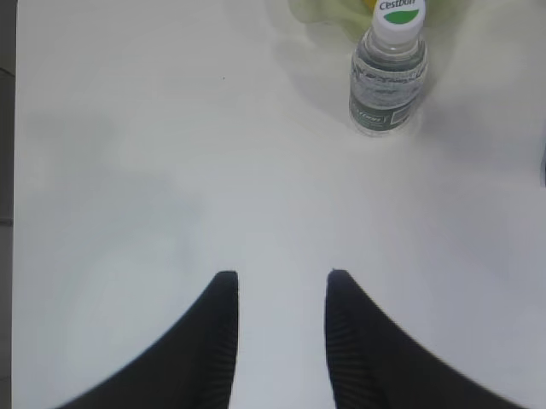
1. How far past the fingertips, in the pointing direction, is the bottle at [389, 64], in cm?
21.3
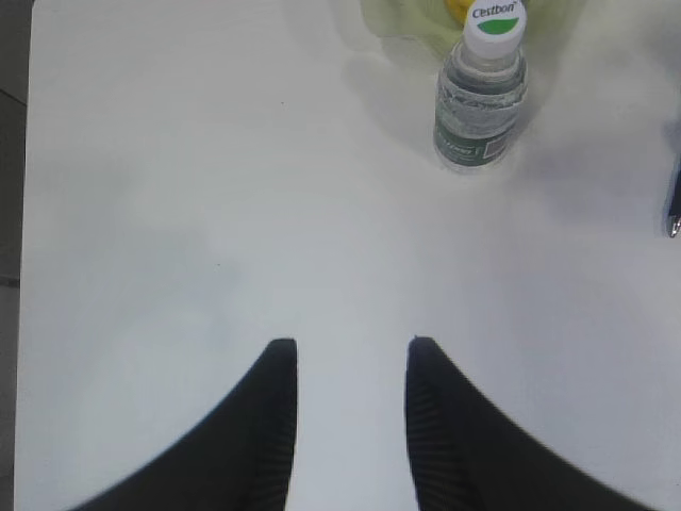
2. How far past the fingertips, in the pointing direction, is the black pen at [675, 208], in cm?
28.6
